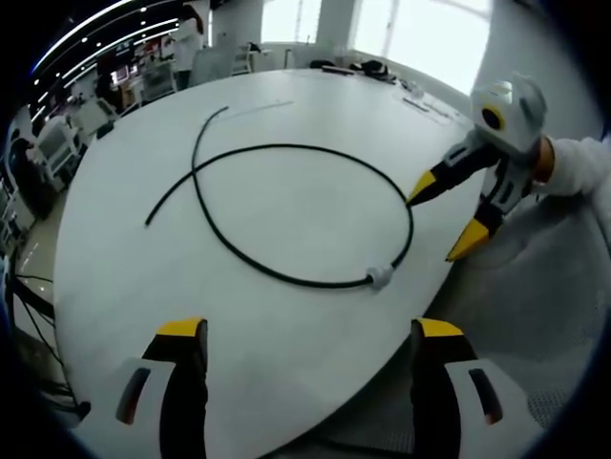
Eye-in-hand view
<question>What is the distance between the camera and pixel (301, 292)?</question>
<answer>About 7.9 in from the camera.</answer>
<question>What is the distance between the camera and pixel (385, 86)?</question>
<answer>About 38.7 in from the camera.</answer>
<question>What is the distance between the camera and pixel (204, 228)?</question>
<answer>About 9.2 in from the camera.</answer>
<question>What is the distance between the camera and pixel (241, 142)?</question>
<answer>About 14.1 in from the camera.</answer>
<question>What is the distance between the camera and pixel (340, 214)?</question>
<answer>About 10.7 in from the camera.</answer>
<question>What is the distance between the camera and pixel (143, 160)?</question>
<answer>About 12.3 in from the camera.</answer>
